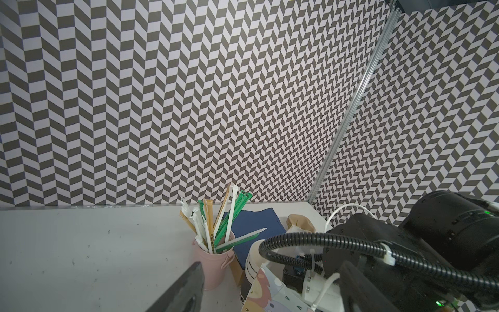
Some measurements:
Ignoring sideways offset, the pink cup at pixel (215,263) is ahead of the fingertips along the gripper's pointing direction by 20 cm.
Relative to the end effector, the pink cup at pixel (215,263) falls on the left.
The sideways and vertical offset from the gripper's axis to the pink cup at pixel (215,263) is 11 cm to the left and 28 cm down.
